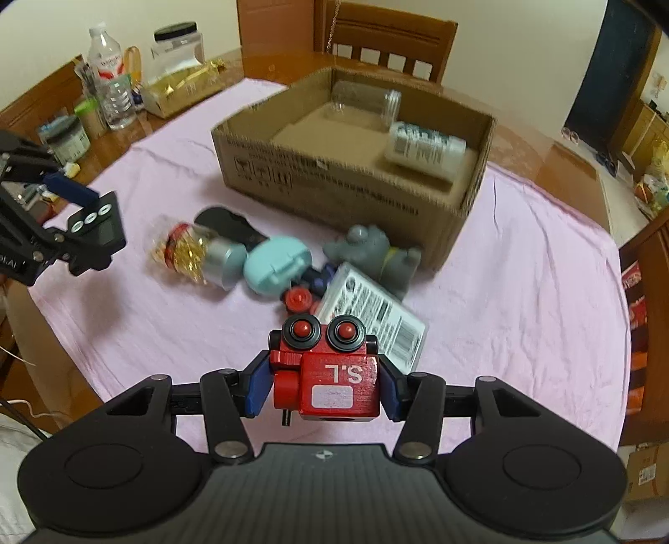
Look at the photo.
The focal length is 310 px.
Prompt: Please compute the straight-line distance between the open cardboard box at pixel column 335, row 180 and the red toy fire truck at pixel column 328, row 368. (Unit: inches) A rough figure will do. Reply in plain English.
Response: I get 7 inches.

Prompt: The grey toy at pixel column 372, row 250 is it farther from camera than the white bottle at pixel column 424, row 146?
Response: no

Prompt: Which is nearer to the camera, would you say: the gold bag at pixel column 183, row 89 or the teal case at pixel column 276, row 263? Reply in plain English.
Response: It's the teal case.

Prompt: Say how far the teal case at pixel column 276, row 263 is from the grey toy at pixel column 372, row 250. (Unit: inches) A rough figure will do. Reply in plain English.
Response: Around 3 inches, point to point.

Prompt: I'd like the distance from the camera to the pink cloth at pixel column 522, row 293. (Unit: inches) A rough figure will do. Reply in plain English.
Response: I'd say 10 inches.

